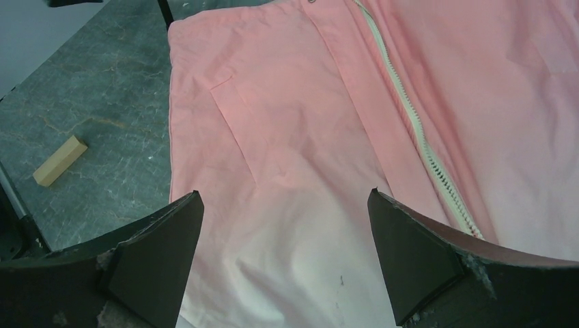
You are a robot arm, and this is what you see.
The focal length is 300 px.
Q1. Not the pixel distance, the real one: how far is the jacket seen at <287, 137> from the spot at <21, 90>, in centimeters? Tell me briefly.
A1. From the jacket seen at <287, 137> to the spot at <21, 90> it is 52.5 cm.

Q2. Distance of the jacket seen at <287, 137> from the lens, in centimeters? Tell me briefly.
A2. Measured from the camera, the jacket seen at <287, 137> is 32.0 cm away.

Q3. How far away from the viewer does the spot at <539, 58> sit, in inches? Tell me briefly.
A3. The distance from the camera to the spot at <539, 58> is 9.2 in.

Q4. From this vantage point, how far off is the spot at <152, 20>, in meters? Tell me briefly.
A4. Along the camera's viewing axis, the spot at <152, 20> is 0.501 m out.

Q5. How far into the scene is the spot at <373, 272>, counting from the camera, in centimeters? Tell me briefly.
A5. Seen from the camera, the spot at <373, 272> lies at a depth of 23.1 cm.

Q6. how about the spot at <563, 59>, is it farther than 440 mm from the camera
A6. no

